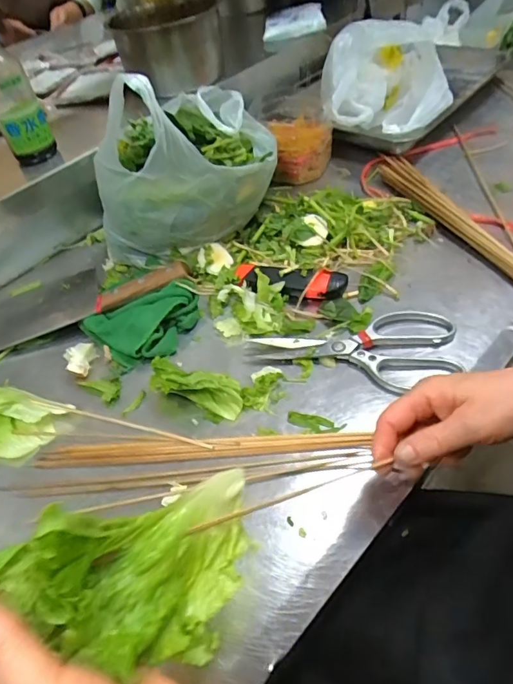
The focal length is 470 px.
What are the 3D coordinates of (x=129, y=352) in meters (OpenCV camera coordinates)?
(-0.149, 0.012, 0.543)

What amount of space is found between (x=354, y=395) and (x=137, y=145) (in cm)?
41.3

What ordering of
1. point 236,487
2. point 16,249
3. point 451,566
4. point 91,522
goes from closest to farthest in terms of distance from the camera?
point 91,522, point 236,487, point 451,566, point 16,249

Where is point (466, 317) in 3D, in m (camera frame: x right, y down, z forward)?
(0.231, -0.028, 0.533)

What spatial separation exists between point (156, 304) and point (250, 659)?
366 millimetres

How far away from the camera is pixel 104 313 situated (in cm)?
58.8

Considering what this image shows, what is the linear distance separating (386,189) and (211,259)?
0.296 metres

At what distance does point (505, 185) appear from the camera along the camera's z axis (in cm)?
67.9

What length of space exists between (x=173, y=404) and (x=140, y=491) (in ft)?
0.344

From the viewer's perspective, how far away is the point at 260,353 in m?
0.534

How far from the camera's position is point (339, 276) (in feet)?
1.919

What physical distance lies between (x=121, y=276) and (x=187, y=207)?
6.03 inches

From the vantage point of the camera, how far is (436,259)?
1.978ft

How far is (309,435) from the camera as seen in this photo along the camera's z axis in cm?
45.8

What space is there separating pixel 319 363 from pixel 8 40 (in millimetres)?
1585

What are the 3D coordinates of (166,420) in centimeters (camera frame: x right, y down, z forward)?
(-9.6, 8.3, 49.8)

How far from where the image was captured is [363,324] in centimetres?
54.0

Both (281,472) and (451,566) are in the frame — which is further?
(281,472)

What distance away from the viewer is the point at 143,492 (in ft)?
1.456

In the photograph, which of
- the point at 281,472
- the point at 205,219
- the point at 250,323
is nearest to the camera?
the point at 281,472

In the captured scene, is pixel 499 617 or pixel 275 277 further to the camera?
pixel 275 277

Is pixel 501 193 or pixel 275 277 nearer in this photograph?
pixel 275 277

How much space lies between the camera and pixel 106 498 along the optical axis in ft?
1.471
